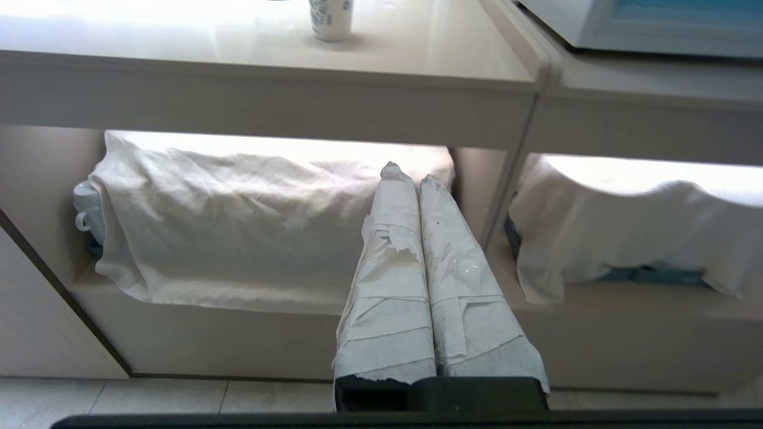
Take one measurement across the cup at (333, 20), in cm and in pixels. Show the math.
True span ≈ 5.4 cm
Opposite edges: (312, 20), (351, 20)
Span in pixels = 351 − 312 = 39 px
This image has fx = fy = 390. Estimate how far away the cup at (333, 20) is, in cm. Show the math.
Distance = focal length × true span / span in pixels = 390 × 5.4 / 39 = 54.0 cm
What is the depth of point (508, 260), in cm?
92.7
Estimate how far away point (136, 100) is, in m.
0.502
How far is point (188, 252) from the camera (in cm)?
82.2
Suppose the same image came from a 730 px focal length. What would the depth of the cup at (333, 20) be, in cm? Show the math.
Distance = focal length × true span / span in pixels = 730 × 5.4 / 39 = 101.1 cm
